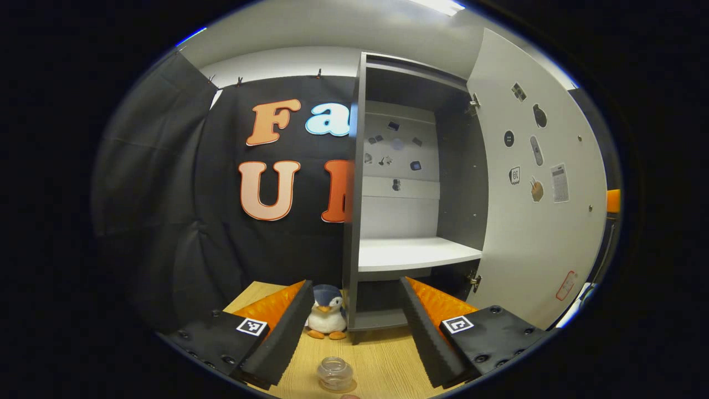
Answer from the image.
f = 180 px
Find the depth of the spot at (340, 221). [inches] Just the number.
29
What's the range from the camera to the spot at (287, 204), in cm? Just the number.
73
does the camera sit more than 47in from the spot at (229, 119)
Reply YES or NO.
NO
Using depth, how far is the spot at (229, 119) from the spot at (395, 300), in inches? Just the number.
48
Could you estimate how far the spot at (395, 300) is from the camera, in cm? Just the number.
46
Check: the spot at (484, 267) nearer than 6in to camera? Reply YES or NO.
NO
